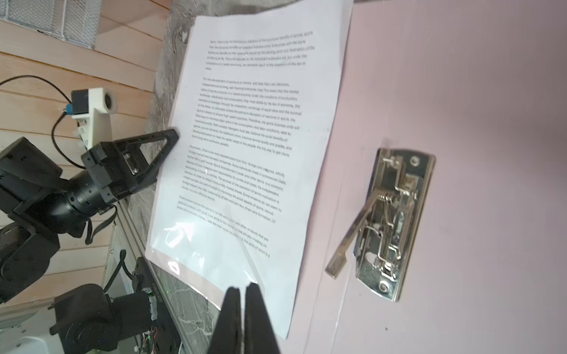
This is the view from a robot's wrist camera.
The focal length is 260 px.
direct distance the spot at pixel 177,274–the spot at pixel 297,294 (centimetres) = 17.4
the spot at pixel 226,339 depth estimate (centimetres) = 7.0
the spot at pixel 357,40 distance from viewpoint (centimetres) = 22.0
viewer distance to the spot at pixel 297,294 (centimetres) = 25.2
depth of the spot at pixel 177,274 (centimetres) = 33.2
